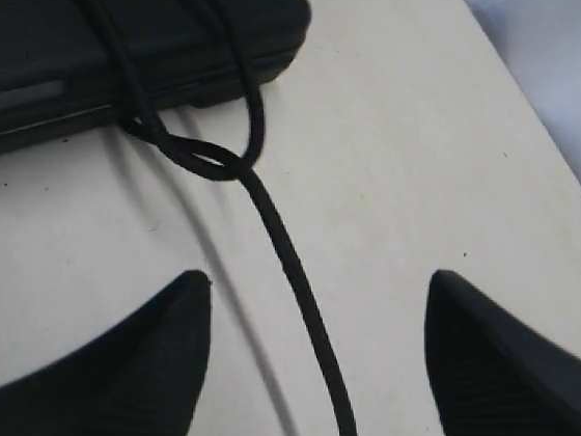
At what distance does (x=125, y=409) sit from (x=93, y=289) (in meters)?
0.168

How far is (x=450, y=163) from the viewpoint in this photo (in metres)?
0.354

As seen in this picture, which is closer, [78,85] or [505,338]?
[505,338]

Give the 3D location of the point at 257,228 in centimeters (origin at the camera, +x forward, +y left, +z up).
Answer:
(27.1, 1.7, -0.6)

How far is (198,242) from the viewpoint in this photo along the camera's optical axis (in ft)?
0.833

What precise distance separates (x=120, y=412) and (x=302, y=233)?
21.6 centimetres

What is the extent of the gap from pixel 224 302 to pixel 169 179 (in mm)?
67

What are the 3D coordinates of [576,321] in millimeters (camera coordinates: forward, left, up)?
(353, -196, -70)

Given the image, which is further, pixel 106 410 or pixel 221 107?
pixel 221 107

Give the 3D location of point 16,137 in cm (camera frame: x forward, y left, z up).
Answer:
(20.0, 10.5, 3.1)

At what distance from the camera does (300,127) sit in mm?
308

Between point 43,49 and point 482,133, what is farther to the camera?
point 482,133

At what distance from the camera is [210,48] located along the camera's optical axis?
0.218 metres

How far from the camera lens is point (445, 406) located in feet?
0.352

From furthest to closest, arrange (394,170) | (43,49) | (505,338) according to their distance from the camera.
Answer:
(394,170)
(43,49)
(505,338)

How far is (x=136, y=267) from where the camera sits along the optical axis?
0.778 feet

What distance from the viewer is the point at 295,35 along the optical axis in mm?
243

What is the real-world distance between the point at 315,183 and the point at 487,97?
0.189m

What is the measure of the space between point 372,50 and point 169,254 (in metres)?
0.215

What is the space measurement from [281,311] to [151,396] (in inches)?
7.09

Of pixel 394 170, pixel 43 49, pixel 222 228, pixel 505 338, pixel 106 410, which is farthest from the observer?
pixel 394 170

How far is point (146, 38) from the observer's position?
207mm

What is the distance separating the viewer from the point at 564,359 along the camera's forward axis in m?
0.079
